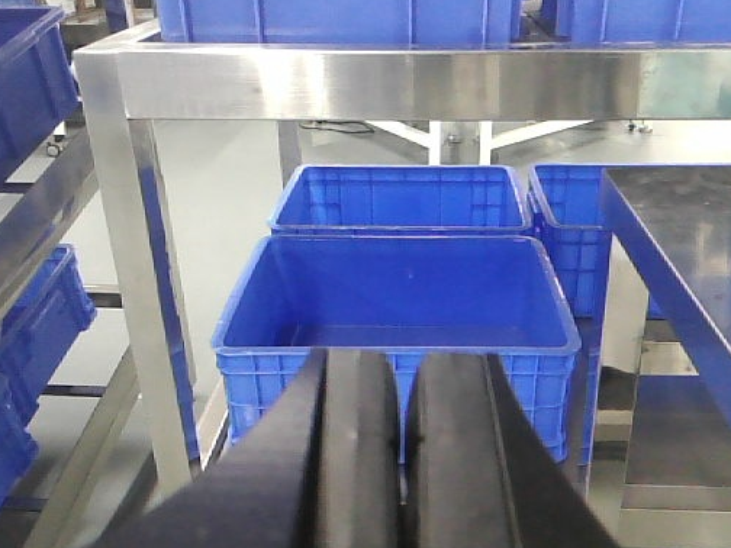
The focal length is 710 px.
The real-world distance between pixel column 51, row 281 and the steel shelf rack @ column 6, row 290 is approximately 38.0 centimetres.
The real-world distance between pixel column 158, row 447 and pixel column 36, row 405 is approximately 55.7 centimetres.
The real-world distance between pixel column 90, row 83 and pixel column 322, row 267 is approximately 52.7 centimetres.
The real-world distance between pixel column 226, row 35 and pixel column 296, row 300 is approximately 52.8 centimetres.
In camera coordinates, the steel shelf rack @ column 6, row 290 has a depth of 89.2 centimetres.
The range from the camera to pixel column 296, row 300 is 109.7 centimetres.
